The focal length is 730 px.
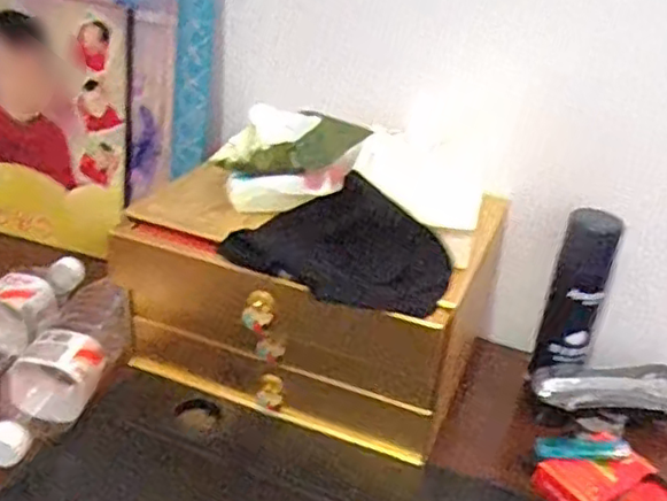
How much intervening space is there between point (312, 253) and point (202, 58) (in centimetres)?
32.2

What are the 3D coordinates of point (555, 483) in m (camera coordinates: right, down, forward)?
(0.183, 0.192, 0.602)

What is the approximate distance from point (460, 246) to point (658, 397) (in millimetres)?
276

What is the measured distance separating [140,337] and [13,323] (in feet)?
0.415

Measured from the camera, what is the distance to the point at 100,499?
1.990 feet

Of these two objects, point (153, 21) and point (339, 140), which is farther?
point (153, 21)

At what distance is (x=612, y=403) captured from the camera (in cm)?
69.1

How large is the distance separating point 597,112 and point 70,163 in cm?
68.3

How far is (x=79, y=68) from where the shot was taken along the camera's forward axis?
832 millimetres

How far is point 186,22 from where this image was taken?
0.777 meters

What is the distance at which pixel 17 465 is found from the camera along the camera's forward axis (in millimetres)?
581

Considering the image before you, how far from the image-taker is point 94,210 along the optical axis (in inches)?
35.17

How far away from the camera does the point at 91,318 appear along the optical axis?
75.4cm

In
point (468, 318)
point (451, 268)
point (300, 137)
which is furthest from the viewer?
point (468, 318)

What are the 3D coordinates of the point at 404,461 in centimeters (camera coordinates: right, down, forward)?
(6.3, 18.7, 64.7)

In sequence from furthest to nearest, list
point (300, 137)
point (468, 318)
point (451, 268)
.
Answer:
point (468, 318) > point (300, 137) > point (451, 268)

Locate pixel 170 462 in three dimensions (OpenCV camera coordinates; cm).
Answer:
(-14.4, 18.7, 64.5)

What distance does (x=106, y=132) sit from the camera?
0.845 metres

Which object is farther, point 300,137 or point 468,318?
point 468,318

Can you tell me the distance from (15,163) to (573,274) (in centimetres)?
67.0

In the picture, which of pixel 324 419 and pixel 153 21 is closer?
pixel 324 419

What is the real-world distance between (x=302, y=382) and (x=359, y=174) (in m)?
0.203

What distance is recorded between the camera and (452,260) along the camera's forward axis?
580 millimetres
